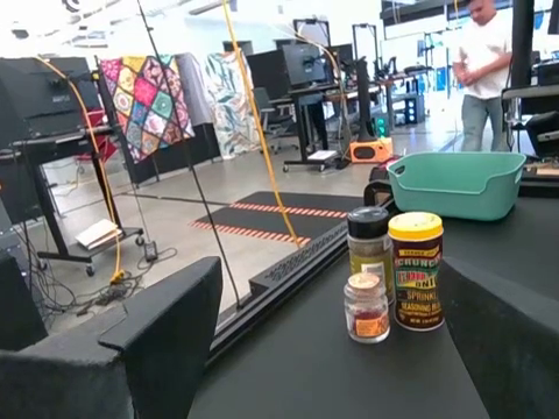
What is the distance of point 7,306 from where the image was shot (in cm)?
149.0

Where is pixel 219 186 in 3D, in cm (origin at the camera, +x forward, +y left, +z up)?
(458.6, 71.6, 27.1)

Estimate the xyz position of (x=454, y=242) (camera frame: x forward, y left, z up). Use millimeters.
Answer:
(526, -250, -48)

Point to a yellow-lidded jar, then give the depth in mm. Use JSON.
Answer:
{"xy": [416, 270], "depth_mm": 347}

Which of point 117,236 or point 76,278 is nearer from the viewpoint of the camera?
point 76,278

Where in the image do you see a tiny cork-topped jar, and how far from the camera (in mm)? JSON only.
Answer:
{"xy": [365, 307], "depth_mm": 348}

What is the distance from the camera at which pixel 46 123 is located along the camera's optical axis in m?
2.887

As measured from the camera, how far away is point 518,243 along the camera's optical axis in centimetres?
49.2

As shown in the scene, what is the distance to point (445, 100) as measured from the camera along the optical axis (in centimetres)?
493.5

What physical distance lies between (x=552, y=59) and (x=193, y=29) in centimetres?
526.8

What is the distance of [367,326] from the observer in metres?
0.353

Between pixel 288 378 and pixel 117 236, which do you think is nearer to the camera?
pixel 288 378

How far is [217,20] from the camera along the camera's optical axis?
5.519 meters

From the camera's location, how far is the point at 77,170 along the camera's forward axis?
13.510 ft

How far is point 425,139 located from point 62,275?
383.3 cm

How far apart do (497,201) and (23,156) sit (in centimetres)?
283.6

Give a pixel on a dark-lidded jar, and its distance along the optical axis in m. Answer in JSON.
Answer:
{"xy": [369, 253], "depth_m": 0.390}

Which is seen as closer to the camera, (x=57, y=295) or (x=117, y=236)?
(x=57, y=295)

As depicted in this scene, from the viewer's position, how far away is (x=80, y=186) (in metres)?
4.293

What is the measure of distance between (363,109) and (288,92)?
879 millimetres
